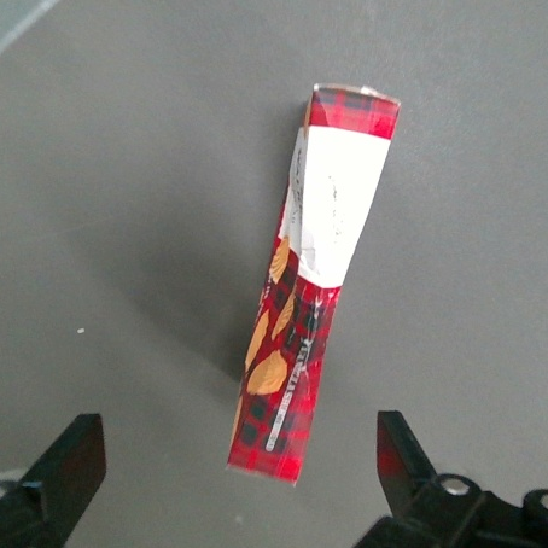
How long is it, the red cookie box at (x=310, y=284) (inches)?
Around 8.4 in.
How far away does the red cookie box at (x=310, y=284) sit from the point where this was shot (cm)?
Around 22.9 cm.
